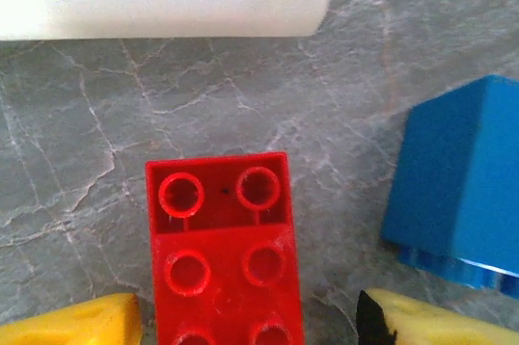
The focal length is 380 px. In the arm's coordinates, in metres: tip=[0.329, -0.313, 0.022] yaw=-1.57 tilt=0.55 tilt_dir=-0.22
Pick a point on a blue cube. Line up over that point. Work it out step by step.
Blue cube: at (477, 189)
Going straight down, the gripper lands at: (245, 310)
Error right in the picture ≈ 0.044 m
Error up in the picture ≈ 0.029 m
Picture right, in the arm's axes = (cos(yaw), sin(yaw)) = (cos(-1.57), sin(-1.57)) = (0.001, -1.000)
Picture up, in the arm's axes = (-sin(yaw), cos(yaw)) = (1.000, 0.001)
Move = error right × picture right + error up × picture up = 0.044 × (0.001, -1.000) + 0.029 × (1.000, 0.001) = (0.029, -0.044) m
New position = tip + move = (0.329, -0.313) + (0.029, -0.044) = (0.358, -0.357) m
Distance to move = √(0.029² + (-0.044)²) = 0.053 m
Lined up already (within 0.02 m)? 0.053 ≥ 0.02, so no
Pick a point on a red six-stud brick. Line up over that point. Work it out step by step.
Red six-stud brick: at (227, 267)
Going straight down, the gripper lands at: (245, 310)
Error right in the picture ≈ -0.005 m
Error up in the picture ≈ 0.013 m
Picture right, in the arm's axes = (cos(yaw), sin(yaw)) = (cos(-1.57), sin(-1.57)) = (0.001, -1.000)
Picture up, in the arm's axes = (-sin(yaw), cos(yaw)) = (1.000, 0.001)
Move = error right × picture right + error up × picture up = -0.005 × (0.001, -1.000) + 0.013 × (1.000, 0.001) = (0.013, 0.005) m
New position = tip + move = (0.329, -0.313) + (0.013, 0.005) = (0.342, -0.308) m
Distance to move = √(0.013² + 0.005²) = 0.014 m
Lined up already (within 0.02 m)? 0.014 < 0.02, so yes
